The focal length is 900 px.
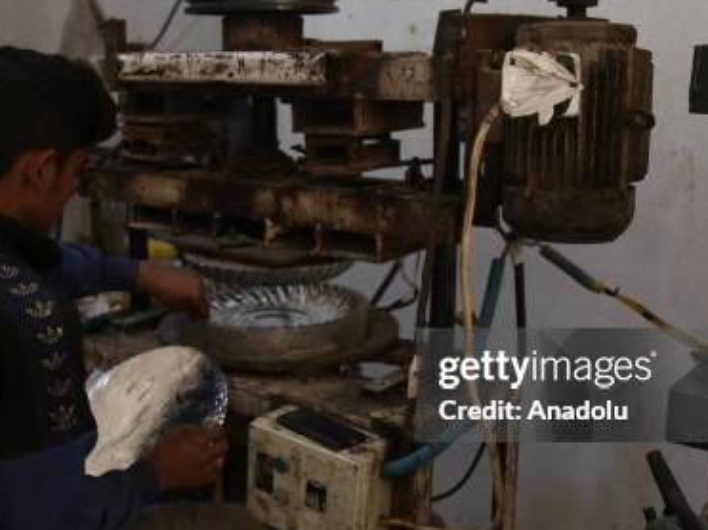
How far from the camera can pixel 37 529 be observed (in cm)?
114

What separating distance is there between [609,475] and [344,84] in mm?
1255

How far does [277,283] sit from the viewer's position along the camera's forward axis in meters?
1.62

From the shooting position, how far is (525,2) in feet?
6.71

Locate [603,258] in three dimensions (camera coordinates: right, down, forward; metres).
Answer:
(0.56, -0.02, 2.06)

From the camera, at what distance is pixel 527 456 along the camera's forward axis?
7.51ft

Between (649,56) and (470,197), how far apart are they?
0.33 meters

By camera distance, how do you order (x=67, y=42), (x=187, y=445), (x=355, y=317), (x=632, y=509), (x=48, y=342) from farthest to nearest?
1. (x=67, y=42)
2. (x=632, y=509)
3. (x=355, y=317)
4. (x=187, y=445)
5. (x=48, y=342)

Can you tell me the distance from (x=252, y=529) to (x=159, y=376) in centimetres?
29

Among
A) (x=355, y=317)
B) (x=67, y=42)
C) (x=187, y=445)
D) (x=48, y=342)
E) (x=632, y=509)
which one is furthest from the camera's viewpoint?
(x=67, y=42)

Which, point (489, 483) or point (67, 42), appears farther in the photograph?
point (67, 42)

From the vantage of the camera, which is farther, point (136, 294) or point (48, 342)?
point (136, 294)

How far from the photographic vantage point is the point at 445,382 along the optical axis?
1.46 metres

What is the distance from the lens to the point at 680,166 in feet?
6.36

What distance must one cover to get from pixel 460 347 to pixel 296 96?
49cm

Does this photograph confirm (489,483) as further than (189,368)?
Yes

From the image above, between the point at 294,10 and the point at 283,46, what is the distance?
65mm

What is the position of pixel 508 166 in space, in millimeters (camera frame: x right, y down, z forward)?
(222, -142, 1304)

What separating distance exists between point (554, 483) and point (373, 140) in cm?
117

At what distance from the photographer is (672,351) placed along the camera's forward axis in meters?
2.01

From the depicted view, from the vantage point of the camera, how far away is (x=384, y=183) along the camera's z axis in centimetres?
147

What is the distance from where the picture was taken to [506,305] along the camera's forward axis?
226cm

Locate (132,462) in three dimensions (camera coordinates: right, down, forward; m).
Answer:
(-0.34, 0.31, 1.38)
